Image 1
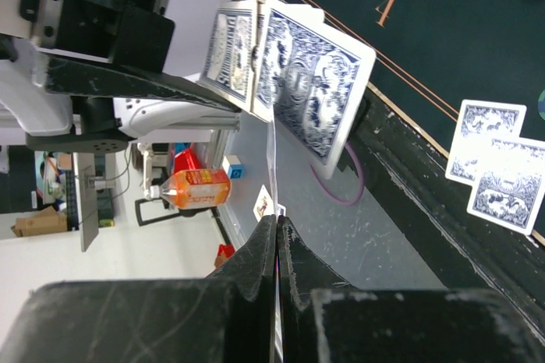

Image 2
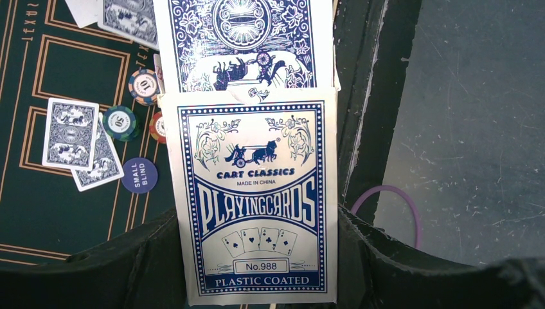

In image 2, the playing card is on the left.
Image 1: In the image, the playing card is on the right.
